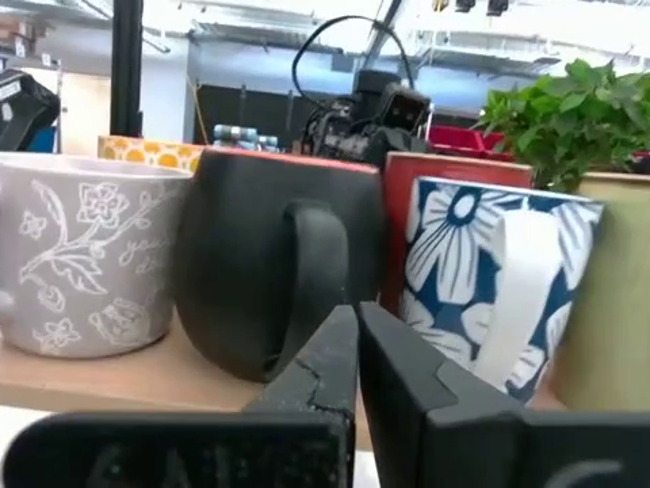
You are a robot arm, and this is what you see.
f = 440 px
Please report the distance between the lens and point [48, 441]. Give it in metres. 0.034 metres
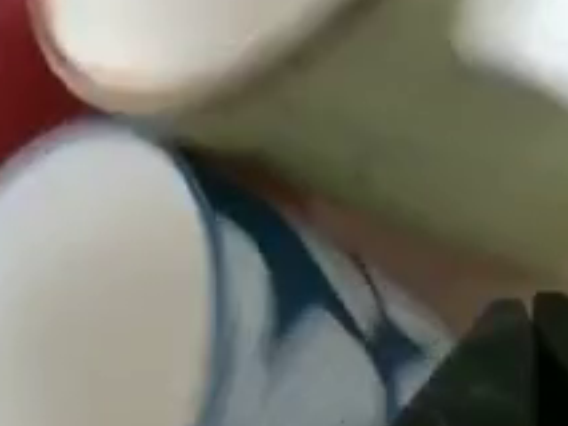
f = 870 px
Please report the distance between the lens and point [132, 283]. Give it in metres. 0.127 metres
